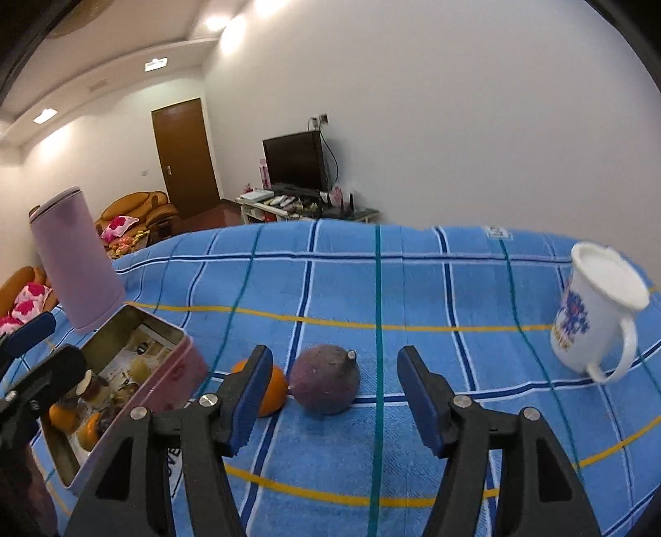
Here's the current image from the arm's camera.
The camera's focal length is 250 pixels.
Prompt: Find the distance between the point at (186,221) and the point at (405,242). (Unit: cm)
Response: roughly 420.1 cm

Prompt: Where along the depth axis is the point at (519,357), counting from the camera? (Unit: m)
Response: roughly 0.177 m

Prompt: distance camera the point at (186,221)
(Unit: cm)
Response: roughly 353.7 cm

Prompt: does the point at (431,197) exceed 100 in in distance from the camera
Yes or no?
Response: no

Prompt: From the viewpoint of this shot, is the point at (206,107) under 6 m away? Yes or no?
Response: yes

